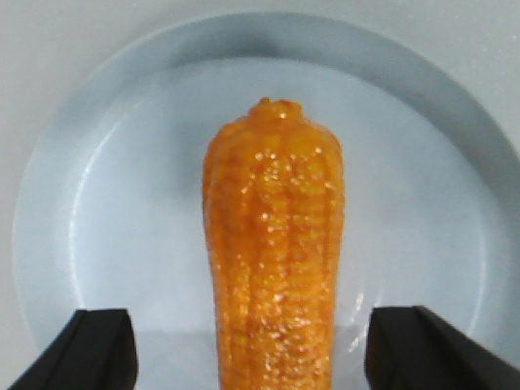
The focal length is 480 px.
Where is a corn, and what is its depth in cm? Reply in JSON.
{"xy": [274, 184], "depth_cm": 12.5}
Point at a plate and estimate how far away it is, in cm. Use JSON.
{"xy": [444, 234], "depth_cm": 16.7}
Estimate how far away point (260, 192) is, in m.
0.12
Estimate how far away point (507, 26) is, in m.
0.15
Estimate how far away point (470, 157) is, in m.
0.16
